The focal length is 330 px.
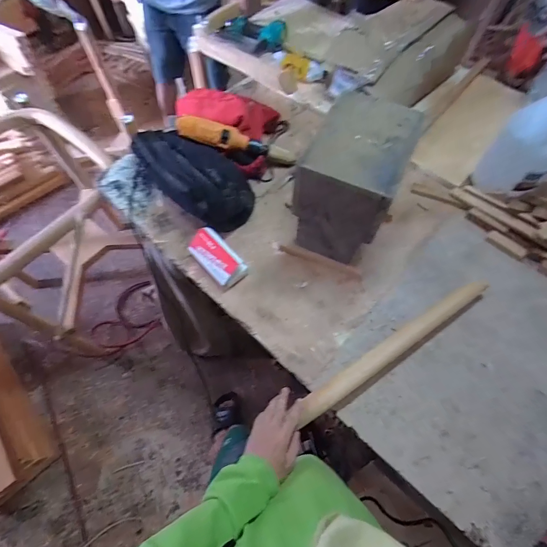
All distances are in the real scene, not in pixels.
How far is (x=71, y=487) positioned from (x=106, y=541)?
22.5 centimetres

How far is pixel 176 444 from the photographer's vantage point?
1275 mm

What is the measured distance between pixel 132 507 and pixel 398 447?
106.7 centimetres

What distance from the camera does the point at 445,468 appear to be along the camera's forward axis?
58.8 cm

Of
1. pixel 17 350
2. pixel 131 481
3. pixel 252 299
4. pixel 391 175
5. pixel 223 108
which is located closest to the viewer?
pixel 391 175

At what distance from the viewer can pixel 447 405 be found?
63.0cm

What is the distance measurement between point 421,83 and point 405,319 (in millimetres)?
736

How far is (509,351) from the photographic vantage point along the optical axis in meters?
0.691

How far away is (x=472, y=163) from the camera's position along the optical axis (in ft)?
3.175

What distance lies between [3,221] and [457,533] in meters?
2.093

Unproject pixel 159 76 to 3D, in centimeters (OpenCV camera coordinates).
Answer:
(-56.7, -97.7, 162.8)

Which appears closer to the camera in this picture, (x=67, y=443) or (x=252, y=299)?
(x=252, y=299)

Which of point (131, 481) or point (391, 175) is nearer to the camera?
point (391, 175)

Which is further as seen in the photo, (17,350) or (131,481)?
(17,350)

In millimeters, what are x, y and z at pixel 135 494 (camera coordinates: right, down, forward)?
(-503, 806, 1194)

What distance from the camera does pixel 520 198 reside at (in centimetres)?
78.8

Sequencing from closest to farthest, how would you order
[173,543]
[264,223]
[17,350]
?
[173,543] → [264,223] → [17,350]

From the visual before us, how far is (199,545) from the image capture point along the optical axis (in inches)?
15.06

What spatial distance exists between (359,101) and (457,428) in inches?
25.53

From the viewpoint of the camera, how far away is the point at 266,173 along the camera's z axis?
0.887 meters

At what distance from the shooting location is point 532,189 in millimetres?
732

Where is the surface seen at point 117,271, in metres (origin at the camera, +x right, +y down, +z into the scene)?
(-0.761, -0.011, 1.599)

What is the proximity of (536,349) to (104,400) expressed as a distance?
4.669 feet
